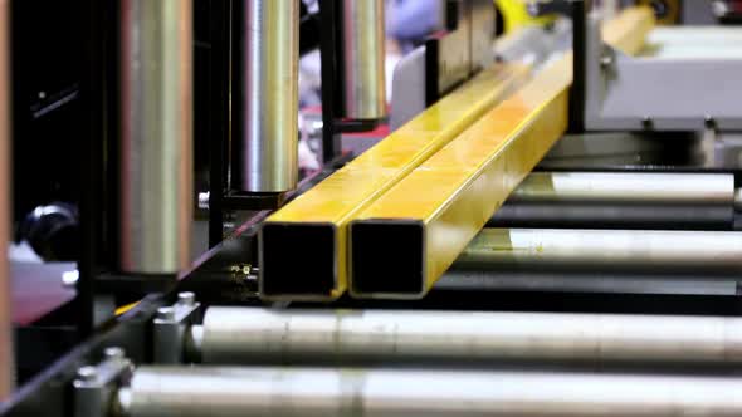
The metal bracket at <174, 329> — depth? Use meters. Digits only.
2.1

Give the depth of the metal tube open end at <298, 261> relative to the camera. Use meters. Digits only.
2.0

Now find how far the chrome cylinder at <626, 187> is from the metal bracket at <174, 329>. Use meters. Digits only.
0.9

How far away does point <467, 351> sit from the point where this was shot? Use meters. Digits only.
2.0

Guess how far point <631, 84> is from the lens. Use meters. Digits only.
3.4

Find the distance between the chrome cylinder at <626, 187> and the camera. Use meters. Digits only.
2.7

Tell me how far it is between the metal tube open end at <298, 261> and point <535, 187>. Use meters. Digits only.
0.8

